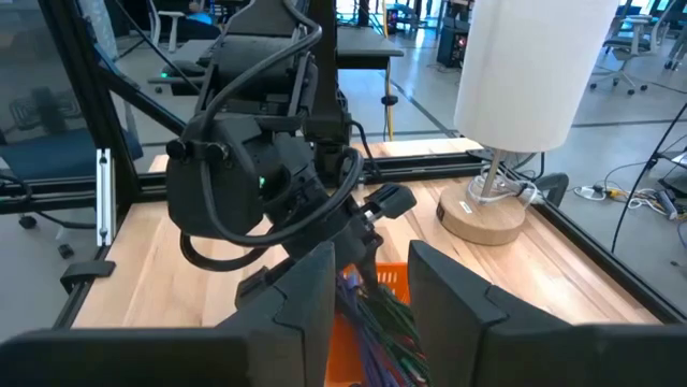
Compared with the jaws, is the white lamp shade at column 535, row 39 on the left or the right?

Right, I think.

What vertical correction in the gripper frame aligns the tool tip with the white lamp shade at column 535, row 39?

Move 0.084 m up.

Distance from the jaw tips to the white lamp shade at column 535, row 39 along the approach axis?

Around 0.334 m forward.

